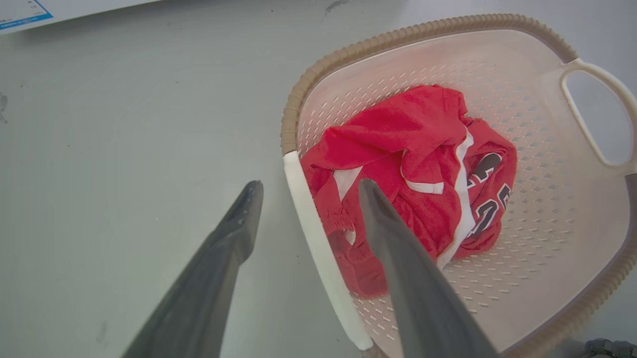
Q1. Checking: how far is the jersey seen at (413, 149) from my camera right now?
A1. The camera is 9.5 in from the jersey seen at (413, 149).

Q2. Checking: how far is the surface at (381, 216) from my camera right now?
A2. The camera is 3.2 in from the surface at (381, 216).

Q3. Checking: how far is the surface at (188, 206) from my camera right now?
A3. The camera is 11.6 in from the surface at (188, 206).

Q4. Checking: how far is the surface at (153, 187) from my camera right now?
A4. The camera is 11.5 in from the surface at (153, 187).

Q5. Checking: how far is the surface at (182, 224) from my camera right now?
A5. The camera is 11.4 in from the surface at (182, 224).

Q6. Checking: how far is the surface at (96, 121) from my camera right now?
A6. The camera is 11.8 in from the surface at (96, 121).

